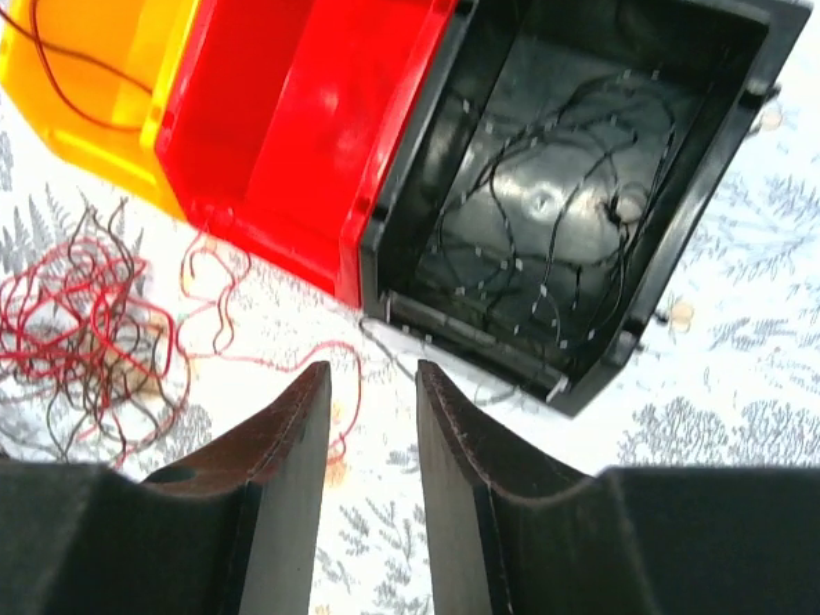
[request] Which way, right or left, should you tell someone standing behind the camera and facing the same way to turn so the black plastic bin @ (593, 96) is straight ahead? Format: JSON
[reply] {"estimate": "right"}
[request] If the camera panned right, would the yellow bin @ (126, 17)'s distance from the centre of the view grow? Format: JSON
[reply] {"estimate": "yes"}
